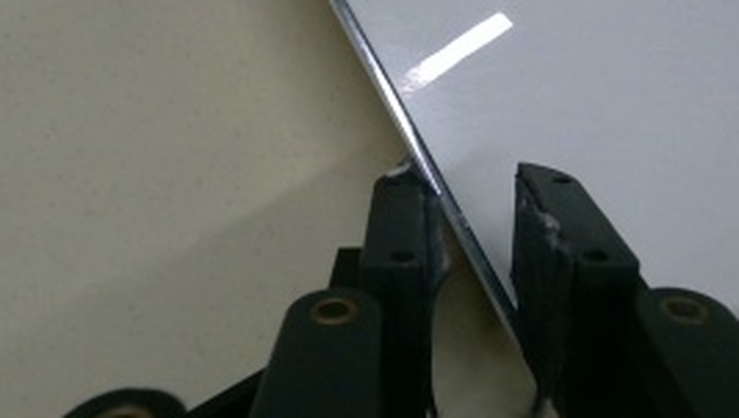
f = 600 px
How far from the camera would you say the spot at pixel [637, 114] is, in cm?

It's about 14.3 cm away.

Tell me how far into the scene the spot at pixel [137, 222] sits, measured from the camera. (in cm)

I'd estimate 11.4 cm.

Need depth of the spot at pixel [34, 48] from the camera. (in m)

Around 0.120 m.

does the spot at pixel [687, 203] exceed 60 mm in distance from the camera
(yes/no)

Yes

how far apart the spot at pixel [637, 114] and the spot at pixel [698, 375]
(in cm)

About 10.0 cm, straight-line.

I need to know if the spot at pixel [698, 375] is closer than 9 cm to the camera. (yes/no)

Yes

